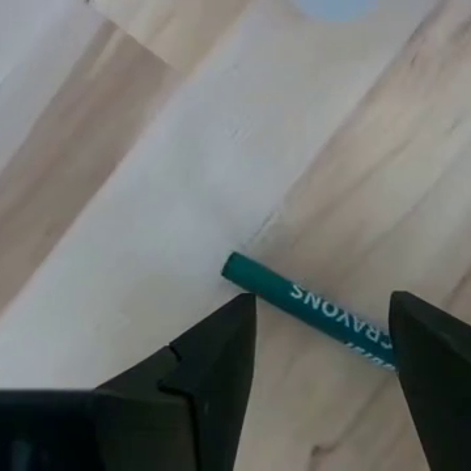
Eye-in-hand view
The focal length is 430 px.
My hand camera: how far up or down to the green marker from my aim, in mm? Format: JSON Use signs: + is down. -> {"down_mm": -6}
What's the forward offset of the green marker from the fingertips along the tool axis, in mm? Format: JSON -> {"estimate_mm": 12}
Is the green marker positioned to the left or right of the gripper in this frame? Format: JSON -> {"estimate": "left"}
